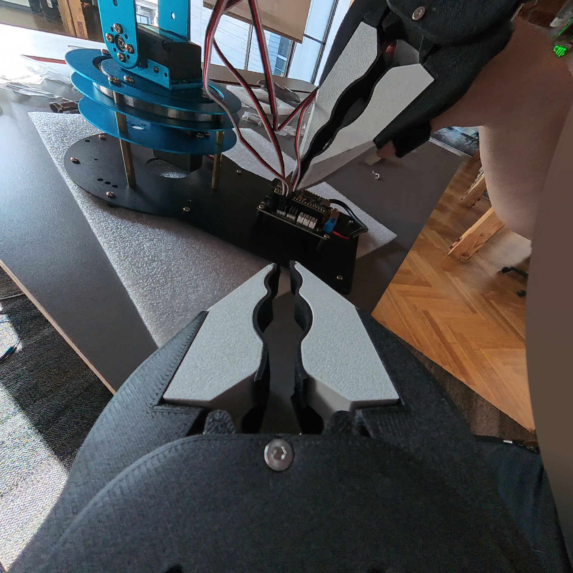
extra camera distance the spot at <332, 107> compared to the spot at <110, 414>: 10.3 cm
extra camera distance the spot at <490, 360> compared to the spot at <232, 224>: 157.1 cm
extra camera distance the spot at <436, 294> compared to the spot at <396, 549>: 210.8 cm
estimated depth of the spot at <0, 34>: 38.0 cm
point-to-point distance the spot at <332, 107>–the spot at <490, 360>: 229.2 cm
